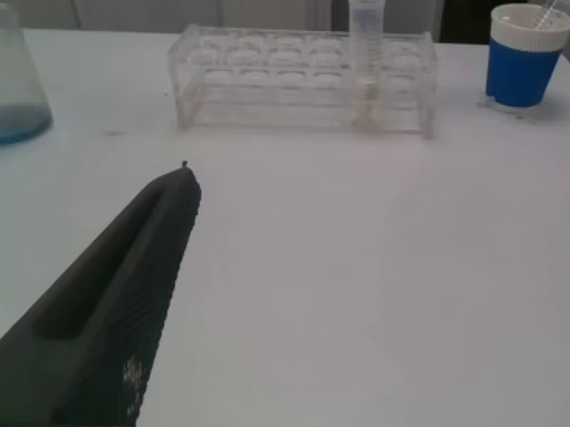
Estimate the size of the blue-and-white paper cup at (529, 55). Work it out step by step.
Real span ~ 10.1 cm
Opposite edges: (526, 105), (533, 4)
Apparent span = sqrt((533 - 526)**2 + (105 - 4)**2) = 101 px
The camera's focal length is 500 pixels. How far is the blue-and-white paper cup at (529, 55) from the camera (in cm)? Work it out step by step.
Distance from the camera = focal length * real span / apparent span = 500 * 10.1 / 101 = 50.0 cm
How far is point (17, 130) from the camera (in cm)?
44.7
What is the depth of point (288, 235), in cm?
36.8
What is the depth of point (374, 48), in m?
0.449
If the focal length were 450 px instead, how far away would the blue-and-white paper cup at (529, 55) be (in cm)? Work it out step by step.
Distance from the camera = focal length * real span / apparent span = 450 * 10.1 / 101 = 45.0 cm
